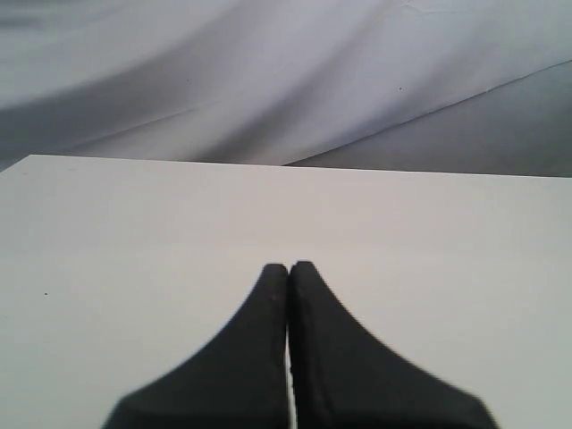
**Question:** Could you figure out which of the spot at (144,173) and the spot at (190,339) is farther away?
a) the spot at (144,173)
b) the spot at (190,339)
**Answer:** a

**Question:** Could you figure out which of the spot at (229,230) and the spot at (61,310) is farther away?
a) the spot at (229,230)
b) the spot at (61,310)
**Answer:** a

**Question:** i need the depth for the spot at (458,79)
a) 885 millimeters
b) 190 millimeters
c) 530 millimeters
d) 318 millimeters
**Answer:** a

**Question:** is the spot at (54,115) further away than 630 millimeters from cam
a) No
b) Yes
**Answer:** b

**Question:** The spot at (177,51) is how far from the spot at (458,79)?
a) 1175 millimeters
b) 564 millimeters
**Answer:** b

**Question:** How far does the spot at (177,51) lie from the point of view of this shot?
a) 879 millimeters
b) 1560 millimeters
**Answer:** a

